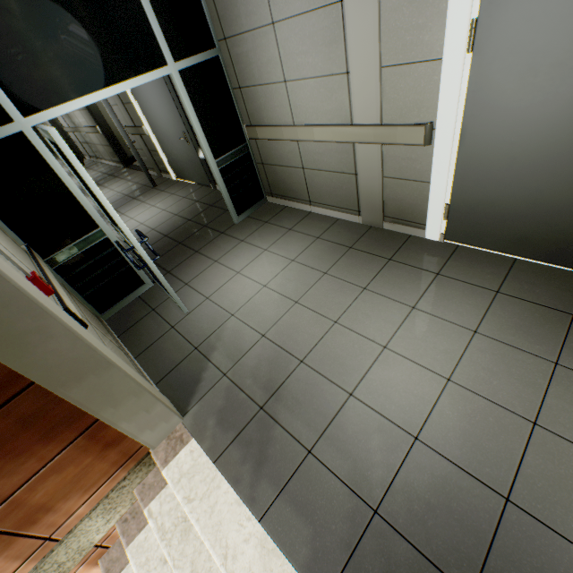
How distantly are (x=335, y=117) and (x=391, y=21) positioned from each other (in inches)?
35.9

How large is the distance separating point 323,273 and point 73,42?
3170 millimetres

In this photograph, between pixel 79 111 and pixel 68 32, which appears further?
pixel 79 111

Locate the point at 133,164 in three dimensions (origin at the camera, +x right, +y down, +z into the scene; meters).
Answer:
(-4.73, -3.79, 8.88)

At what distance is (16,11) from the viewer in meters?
2.29

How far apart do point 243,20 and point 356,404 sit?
390cm

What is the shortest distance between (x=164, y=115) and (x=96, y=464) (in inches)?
220

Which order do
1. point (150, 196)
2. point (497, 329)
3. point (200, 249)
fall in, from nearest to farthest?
point (497, 329) < point (200, 249) < point (150, 196)

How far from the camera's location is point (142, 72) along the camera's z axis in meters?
3.02

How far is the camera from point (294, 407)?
2207 millimetres

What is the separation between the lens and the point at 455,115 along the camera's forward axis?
229 cm

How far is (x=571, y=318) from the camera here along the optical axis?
2172 mm

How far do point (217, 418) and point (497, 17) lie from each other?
3385 millimetres

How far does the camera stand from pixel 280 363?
2.51m

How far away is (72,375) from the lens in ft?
5.31

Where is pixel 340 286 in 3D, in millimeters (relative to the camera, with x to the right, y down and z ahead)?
(566, 5, 2996)

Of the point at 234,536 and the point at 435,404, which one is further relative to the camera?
the point at 435,404

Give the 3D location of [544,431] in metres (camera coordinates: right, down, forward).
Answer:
(1.56, 0.88, 1.73)

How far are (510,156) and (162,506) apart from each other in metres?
3.73

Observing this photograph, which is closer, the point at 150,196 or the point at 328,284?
the point at 328,284

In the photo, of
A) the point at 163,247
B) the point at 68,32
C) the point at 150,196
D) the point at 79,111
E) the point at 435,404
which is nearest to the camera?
the point at 435,404

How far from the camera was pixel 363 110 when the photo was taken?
9.02 ft

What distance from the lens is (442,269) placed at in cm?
283
